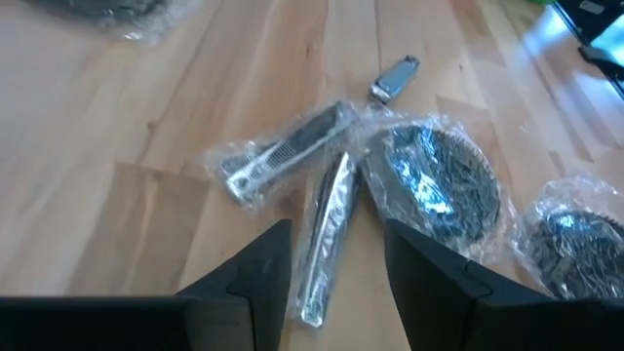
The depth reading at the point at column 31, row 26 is 0.164 metres.
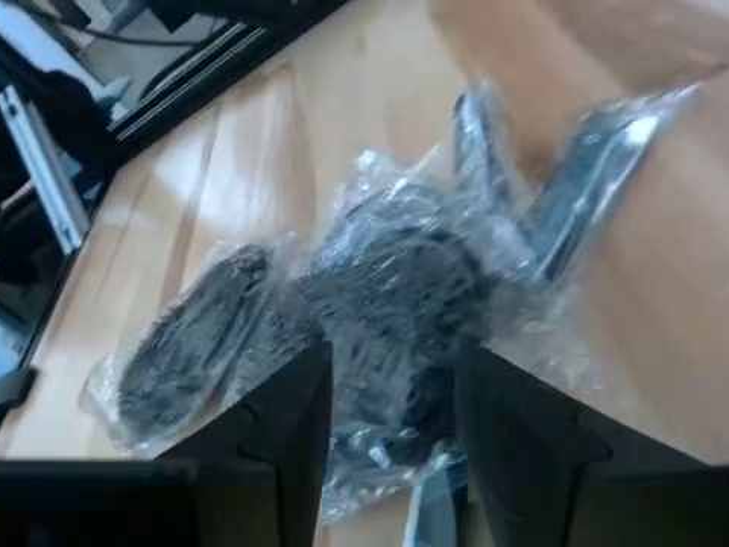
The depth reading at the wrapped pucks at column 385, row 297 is 0.148 metres.
